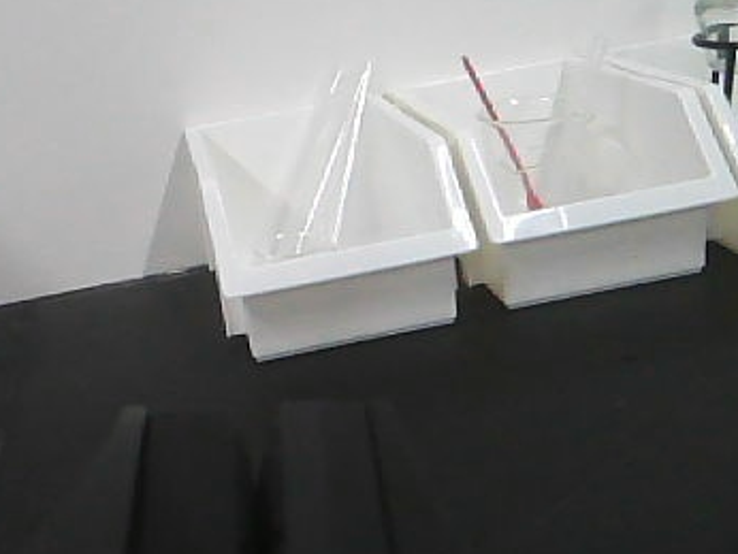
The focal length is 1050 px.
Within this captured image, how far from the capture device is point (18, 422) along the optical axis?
61.8cm

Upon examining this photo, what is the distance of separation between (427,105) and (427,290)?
0.684 ft

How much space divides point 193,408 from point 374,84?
0.336 meters

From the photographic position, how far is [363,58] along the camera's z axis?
2.698 feet

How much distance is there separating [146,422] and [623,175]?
2.243 feet

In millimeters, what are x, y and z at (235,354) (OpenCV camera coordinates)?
(-85, 50, 669)

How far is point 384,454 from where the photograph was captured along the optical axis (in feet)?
0.339

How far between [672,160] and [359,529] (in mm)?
649

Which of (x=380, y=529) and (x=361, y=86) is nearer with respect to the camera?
(x=380, y=529)

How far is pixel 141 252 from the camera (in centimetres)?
83.1

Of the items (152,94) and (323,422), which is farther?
(152,94)

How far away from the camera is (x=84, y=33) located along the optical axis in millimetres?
766

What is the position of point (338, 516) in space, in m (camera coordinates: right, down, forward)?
(-0.003, 0.021, 0.093)

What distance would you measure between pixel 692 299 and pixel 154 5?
429 mm

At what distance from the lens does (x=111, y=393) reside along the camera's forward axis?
2.102ft

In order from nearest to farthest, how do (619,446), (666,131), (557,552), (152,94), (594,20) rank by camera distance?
(557,552) → (619,446) → (666,131) → (152,94) → (594,20)

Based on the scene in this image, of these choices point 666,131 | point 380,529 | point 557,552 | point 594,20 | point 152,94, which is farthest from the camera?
point 594,20

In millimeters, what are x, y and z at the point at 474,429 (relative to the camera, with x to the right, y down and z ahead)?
(53, 77, 553)

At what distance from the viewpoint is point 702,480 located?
491 mm

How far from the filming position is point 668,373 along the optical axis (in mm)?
583

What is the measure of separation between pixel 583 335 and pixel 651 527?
0.613 ft

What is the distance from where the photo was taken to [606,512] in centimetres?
47.5

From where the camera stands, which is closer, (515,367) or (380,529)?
(380,529)
